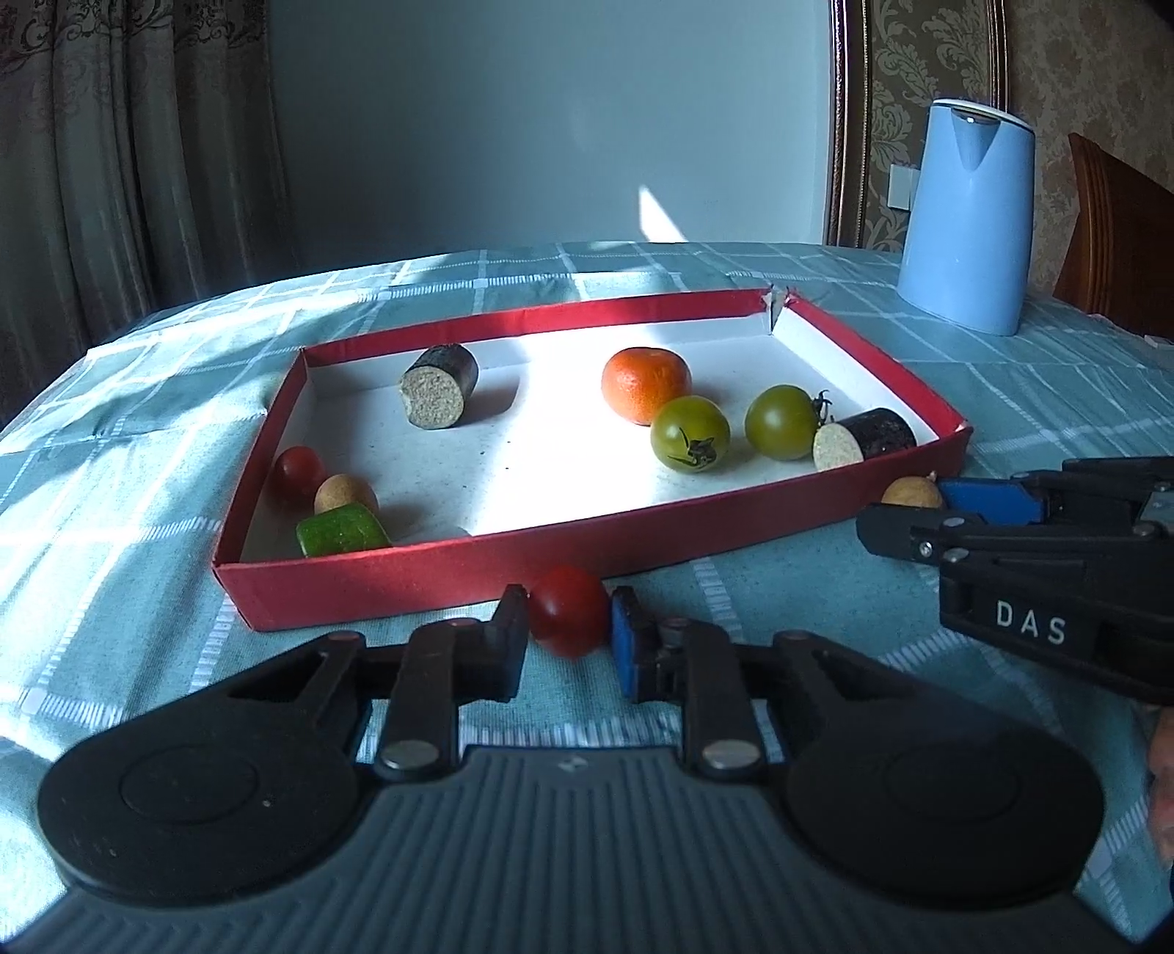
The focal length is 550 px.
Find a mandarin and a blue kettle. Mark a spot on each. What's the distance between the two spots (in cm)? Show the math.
Mandarin: pixel (642, 379), depth ≈ 25.2 cm
Blue kettle: pixel (968, 243), depth ≈ 38.9 cm
Gap in the image plane ≈ 38.7 cm
Depth gap = 38.9 - 25.2 = 13.7 cm
Straight-line distance = √(gap in the image plane² + depth gap²) = √(38.7² + 13.7²) = 41.1 cm
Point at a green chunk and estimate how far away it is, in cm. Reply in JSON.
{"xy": [348, 528], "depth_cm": 16.4}
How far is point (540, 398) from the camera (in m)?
0.291
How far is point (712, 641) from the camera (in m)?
0.094
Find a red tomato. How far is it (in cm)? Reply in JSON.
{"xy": [569, 601], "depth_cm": 14.3}
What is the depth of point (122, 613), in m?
0.164
